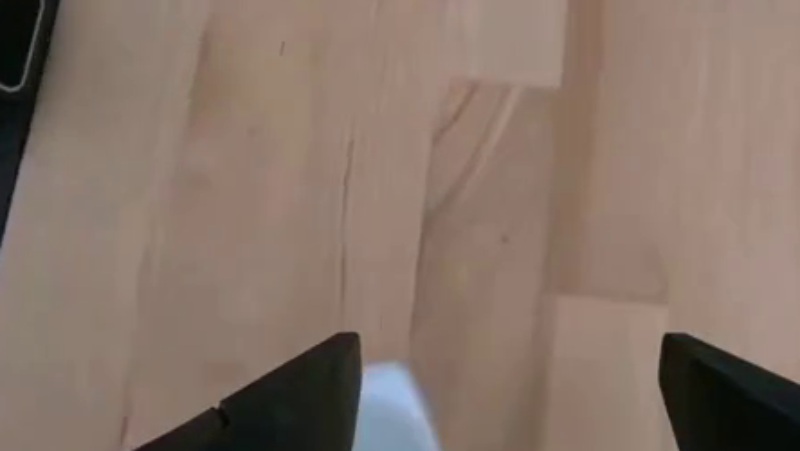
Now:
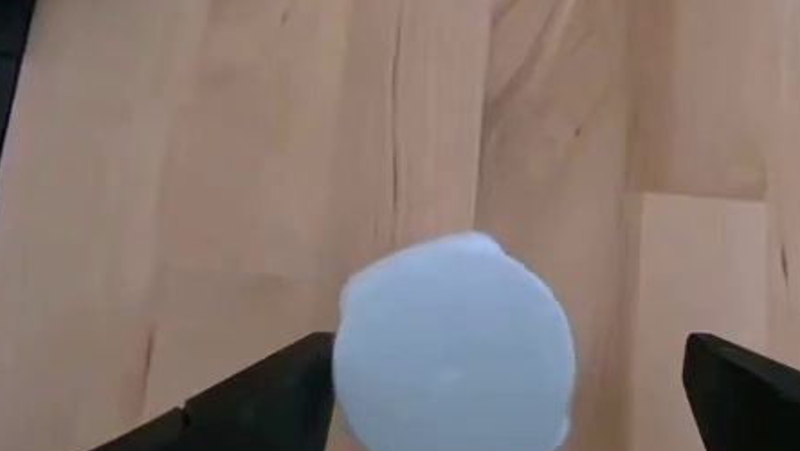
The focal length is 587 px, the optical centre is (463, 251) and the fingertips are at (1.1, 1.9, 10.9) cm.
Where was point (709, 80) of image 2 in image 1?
[622, 195]
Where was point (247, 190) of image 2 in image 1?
[215, 284]
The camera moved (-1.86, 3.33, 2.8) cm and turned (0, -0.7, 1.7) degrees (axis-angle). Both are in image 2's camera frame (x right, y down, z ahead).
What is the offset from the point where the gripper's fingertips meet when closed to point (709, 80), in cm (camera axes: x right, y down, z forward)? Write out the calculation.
In image 1: (622, 195)
Lens distortion: small
With the camera's turn undone = (622, 195) rotated by (0, 0.7, -1.7) degrees = (628, 190)
Parallax in y = 190 − 80 = 110 px
Pixels from centre = 190 − 251 = -61 px
Depth = (focal length × move down − pixels from centre × move ahead) ÷ parallax = (587 × 3.33 − (-61) × 2.8) ÷ 110 = (1954.71 − (-170.8)) ÷ 110 = 2125.51 ÷ 110 = 19.3 cm
Right of the camera = (x − centre x) × depth ÷ focal length = (709 − 463) × 19.3 ÷ 587 = 8.1 cm
Down from the camera = (y − centre y) × depth ÷ focal length = (80 − 251) × 19.3 ÷ 587 = -5.6 cm
Offset = (right, down, depth) − fingertips = (8.1, -5.6, 19.3) − (1.1, 1.9, 10.9) = (7.0, -7.5, 8.4) cm
If I closed now, would that point be between the fingertips? no
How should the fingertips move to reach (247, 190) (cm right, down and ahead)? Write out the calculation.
In image 1: (215, 284)
Lens distortion: small
With the camera's turn undone = (215, 284) rotated by (0, 0.7, -1.7) degrees = (224, 291)
Parallax in y = 291 − 190 = 101 px
Pixels from centre = 291 − 251 = 40 px
Depth = (focal length × move down − pixels from centre × move ahead) ÷ parallax = (587 × 3.33 − 40 × 2.8) ÷ 101 = (1954.71 − 112) ÷ 101 = 1842.71 ÷ 101 = 18.2 cm
Right of the camera = (x − centre x) × depth ÷ focal length = (247 − 463) × 18.2 ÷ 587 = -6.7 cm
Down from the camera = (y − centre y) × depth ÷ focal length = (190 − 251) × 18.2 ÷ 587 = -1.9 cm
Offset = (right, down, depth) − fingertips = (-6.7, -1.9, 18.2) − (1.1, 1.9, 10.9) = (-7.8, -3.8, 7.3) cm
If I closed now, would that point be between the fingertips? no
